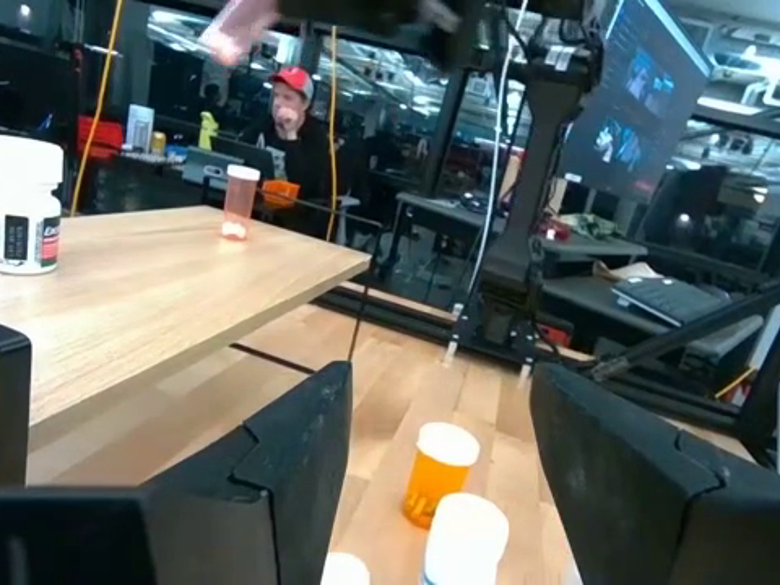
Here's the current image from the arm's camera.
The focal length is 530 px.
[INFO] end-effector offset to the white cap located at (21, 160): Left by 20 centimetres, up by 3 centimetres and forward by 17 centimetres
